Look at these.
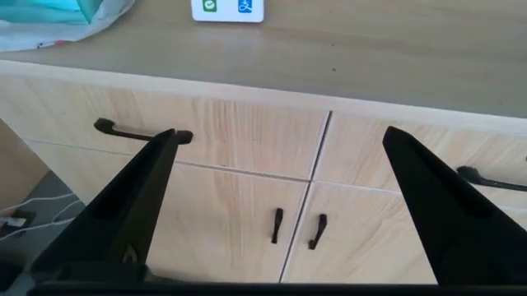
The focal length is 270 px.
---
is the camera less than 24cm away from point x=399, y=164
yep

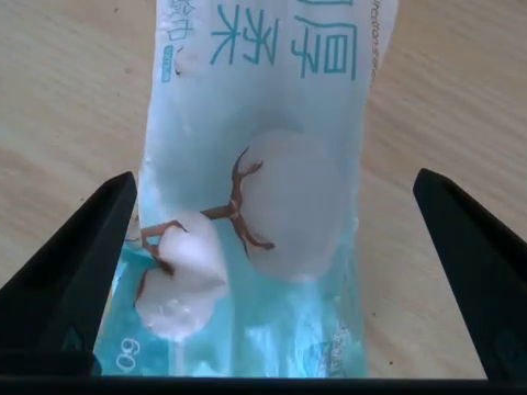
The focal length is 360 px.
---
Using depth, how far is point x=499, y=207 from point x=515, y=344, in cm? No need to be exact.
about 13cm

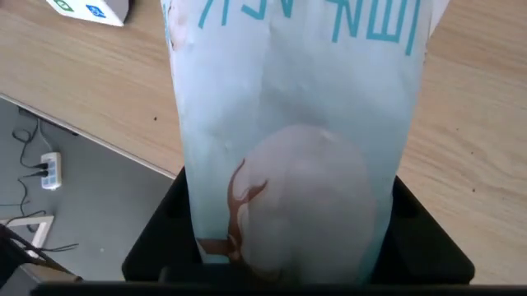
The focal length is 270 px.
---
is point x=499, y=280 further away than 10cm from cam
yep

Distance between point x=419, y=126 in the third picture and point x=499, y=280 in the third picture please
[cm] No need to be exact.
about 14cm

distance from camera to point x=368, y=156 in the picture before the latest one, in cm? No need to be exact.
about 19cm

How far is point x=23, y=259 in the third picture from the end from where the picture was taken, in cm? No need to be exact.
about 101cm

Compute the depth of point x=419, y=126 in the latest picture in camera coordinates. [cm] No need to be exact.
about 24cm

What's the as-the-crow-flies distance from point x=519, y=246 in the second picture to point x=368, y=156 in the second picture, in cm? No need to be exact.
about 10cm

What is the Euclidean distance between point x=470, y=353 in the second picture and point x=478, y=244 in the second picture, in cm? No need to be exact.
about 12cm

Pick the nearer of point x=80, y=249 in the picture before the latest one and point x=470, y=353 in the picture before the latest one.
point x=80, y=249 in the picture before the latest one

